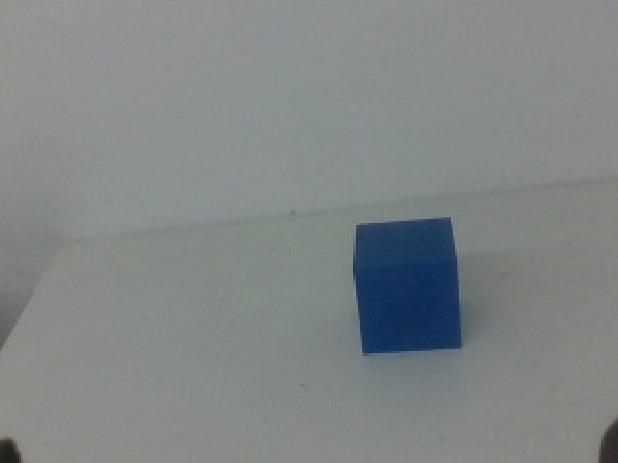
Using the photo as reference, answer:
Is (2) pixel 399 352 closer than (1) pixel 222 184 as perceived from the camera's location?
Yes

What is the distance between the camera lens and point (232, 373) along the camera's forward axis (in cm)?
48.7

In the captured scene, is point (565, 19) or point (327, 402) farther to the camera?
point (565, 19)

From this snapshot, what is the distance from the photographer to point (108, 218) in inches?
26.40

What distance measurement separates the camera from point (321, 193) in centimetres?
65.6

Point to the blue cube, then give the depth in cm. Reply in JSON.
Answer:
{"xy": [410, 286], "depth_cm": 45.5}

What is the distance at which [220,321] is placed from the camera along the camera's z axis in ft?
1.767

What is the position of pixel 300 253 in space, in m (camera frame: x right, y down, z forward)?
(-0.005, 0.014, 0.609)

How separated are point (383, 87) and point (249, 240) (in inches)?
5.38

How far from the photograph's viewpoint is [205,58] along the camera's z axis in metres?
0.619

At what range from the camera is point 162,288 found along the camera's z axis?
59.1 centimetres

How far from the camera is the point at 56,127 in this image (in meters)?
0.643

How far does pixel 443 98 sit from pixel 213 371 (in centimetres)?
25.3

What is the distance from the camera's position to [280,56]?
24.29 inches

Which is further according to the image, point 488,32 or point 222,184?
point 222,184

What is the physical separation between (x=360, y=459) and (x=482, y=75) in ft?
1.006

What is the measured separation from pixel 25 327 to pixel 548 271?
31.4cm

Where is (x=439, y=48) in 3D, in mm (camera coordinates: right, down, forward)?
(84, -118, 611)
